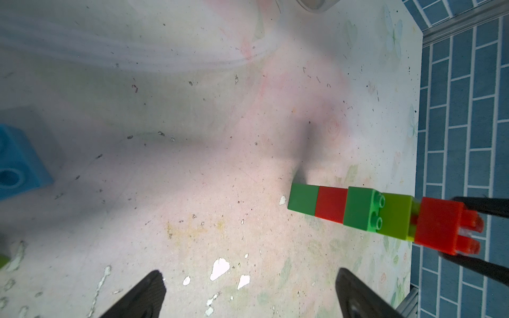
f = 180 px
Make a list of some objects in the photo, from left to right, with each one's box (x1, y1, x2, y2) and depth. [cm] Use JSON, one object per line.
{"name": "green toy block", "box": [288, 183, 319, 216], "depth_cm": 20.5}
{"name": "green toy block", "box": [343, 187, 385, 232], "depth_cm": 14.5}
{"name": "green toy block", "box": [377, 193, 414, 240], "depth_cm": 14.4}

